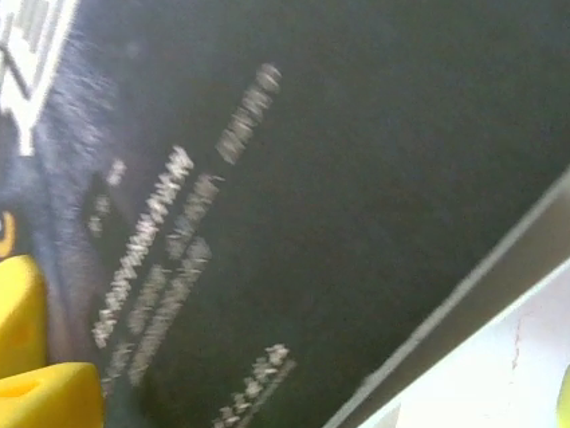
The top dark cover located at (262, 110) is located 53 mm from the end effector's fingertips.
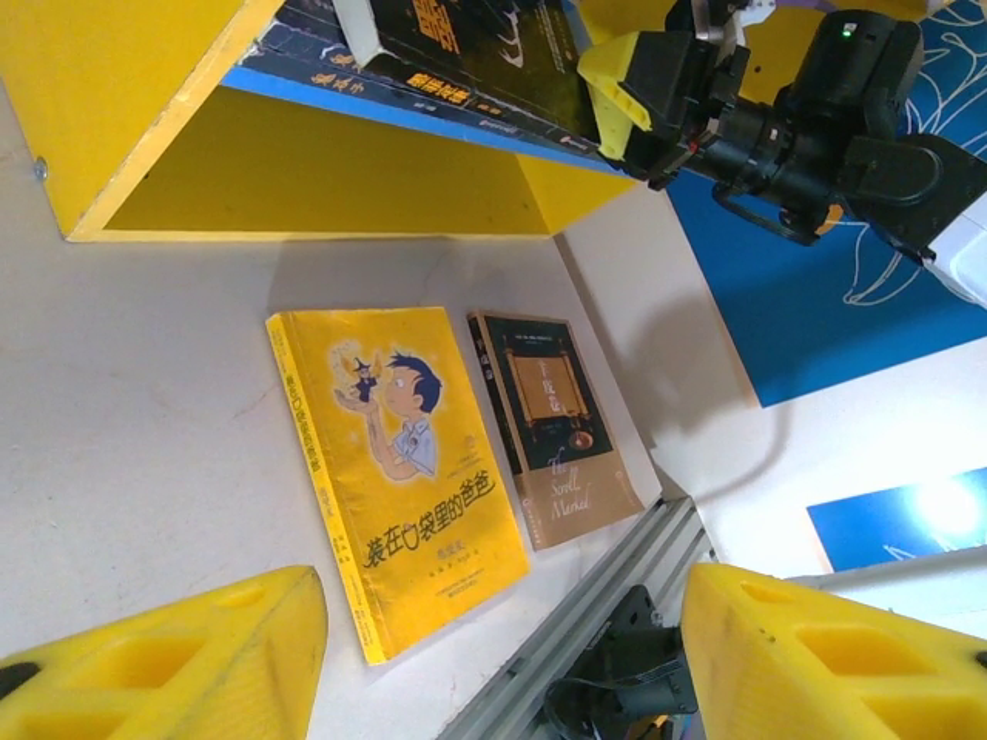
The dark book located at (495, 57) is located 289 mm from the end effector's fingertips.
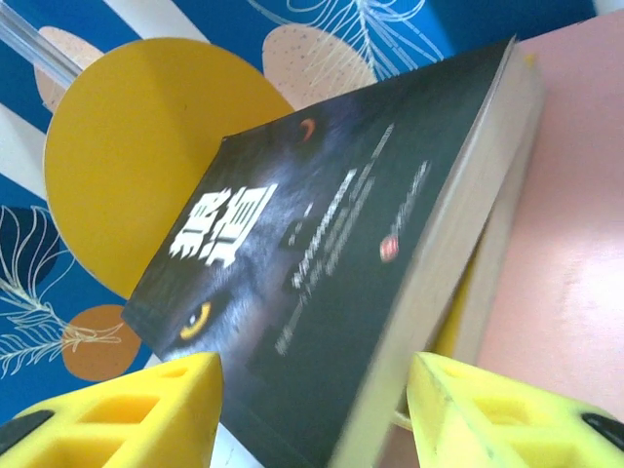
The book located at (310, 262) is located 46 mm from the end effector's fingertips.
